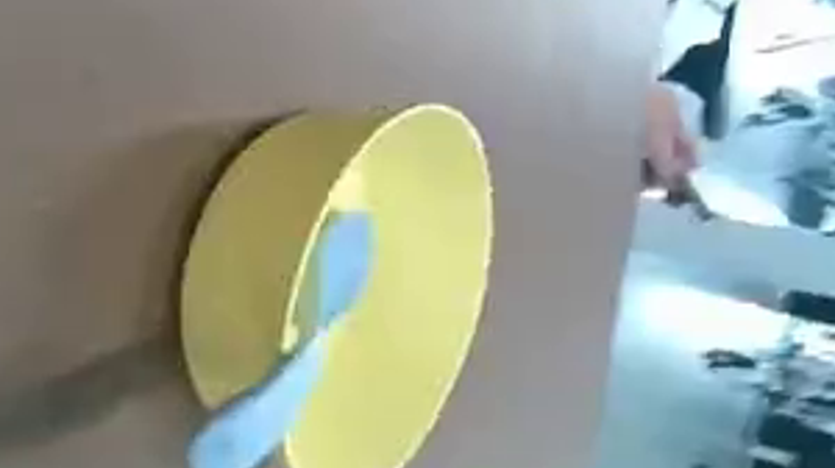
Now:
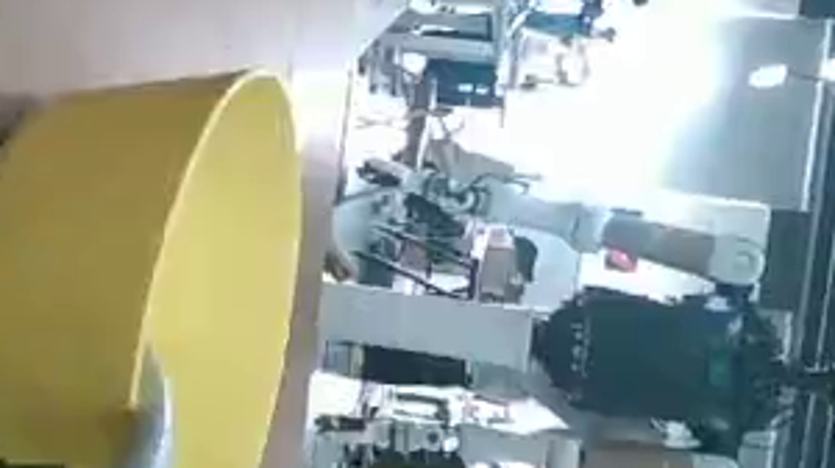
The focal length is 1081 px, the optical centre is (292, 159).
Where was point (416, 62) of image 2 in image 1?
out of view
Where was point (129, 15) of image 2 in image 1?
[362, 41]
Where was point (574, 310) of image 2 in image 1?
out of view
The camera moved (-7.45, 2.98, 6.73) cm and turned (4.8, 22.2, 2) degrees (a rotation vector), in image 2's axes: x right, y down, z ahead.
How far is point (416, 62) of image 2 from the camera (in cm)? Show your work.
Same point in image 1: out of view, so can't triangulate
Depth by eye ≈ 542.6 cm
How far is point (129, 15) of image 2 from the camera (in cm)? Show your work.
Same point in image 1: (362, 41)
Lens distortion: small
Corrected for the turn = (362, 41) rotated by (-4.8, -22.2, -2) degrees = (-72, 135)
Parallax in x = -72 - 129 = -201 px
Pixels from centre = -72 - 292 = -364 px
Depth = (focal length * move right - pixels from centre * move ahead) / parallax = (1081 * (-7.45) - (-364) * 6.73) / (-201) = (-8053.45 - (-2449.72)) / (-201) = -5603.73 / (-201) = 27.9 cm
